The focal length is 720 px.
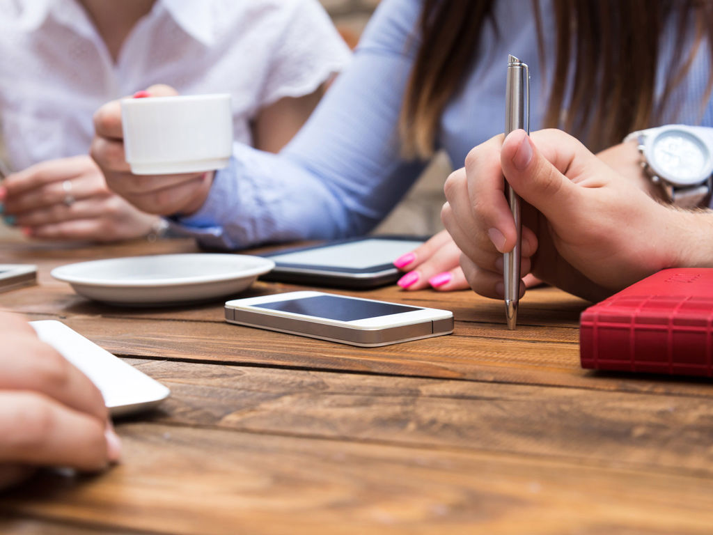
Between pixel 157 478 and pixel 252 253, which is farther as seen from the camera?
pixel 252 253

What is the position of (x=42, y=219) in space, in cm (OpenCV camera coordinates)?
(-59, -9, 135)

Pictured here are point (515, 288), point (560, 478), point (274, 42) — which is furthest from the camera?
point (274, 42)

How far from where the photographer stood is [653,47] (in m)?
0.95

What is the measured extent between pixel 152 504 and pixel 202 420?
3.6 inches

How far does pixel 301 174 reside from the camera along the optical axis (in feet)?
4.33

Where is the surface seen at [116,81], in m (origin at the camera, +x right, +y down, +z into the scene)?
(-0.59, -0.46, 1.77)

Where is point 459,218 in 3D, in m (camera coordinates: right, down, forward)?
(0.08, -0.04, 0.58)

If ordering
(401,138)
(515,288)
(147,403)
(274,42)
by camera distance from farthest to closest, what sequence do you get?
(274,42) → (401,138) → (515,288) → (147,403)

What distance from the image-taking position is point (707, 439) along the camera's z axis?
317mm

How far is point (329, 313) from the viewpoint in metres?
0.54

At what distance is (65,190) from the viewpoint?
1.34 metres

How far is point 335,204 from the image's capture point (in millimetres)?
1359

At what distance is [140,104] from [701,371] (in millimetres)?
636

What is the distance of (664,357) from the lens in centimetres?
40

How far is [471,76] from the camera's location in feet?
3.90

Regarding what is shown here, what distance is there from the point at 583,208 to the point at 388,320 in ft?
0.54

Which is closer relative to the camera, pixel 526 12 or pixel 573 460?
pixel 573 460

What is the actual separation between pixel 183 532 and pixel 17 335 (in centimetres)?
12

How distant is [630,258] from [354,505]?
1.22ft

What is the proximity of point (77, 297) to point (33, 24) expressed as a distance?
1.22 m

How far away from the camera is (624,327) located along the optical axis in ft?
1.33

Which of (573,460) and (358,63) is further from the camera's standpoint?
(358,63)
